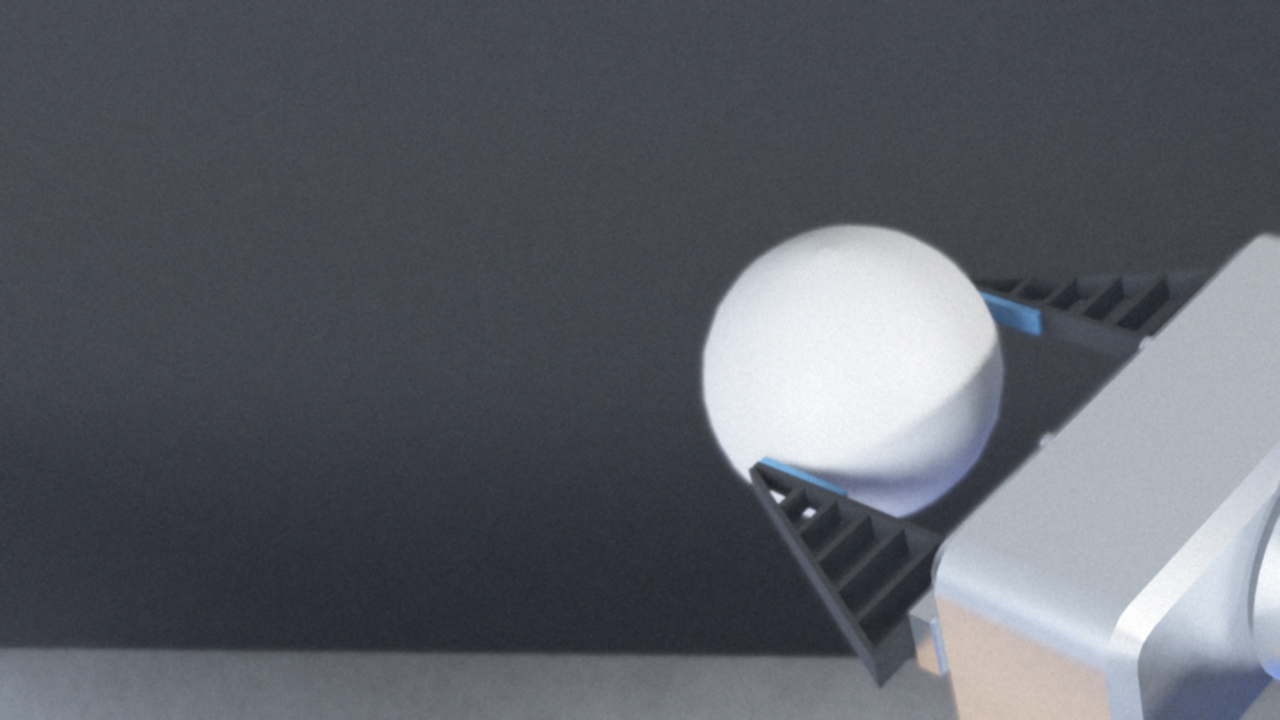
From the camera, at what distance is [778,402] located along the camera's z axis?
42.0 cm

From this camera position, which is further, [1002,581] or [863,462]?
[863,462]

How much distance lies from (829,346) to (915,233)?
1.499 feet

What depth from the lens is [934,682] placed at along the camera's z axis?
1366 mm

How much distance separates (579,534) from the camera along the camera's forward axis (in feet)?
3.845

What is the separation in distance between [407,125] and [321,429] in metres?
0.295

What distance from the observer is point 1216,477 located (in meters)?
0.356

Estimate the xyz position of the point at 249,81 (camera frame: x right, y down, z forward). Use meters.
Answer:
(-0.149, -0.107, 0.762)

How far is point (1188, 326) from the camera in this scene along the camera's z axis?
39.1 cm

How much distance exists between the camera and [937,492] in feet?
1.427

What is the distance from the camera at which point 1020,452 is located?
106.6cm

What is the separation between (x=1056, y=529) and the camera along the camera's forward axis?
35.5 centimetres

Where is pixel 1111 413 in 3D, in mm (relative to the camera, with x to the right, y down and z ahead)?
(89, 10, 376)

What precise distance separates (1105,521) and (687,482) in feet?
2.470

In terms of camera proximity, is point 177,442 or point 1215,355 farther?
point 177,442

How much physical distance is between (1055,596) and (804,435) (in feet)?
0.289

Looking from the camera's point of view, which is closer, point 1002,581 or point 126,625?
point 1002,581

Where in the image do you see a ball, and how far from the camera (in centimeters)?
(856,366), 41.4 centimeters
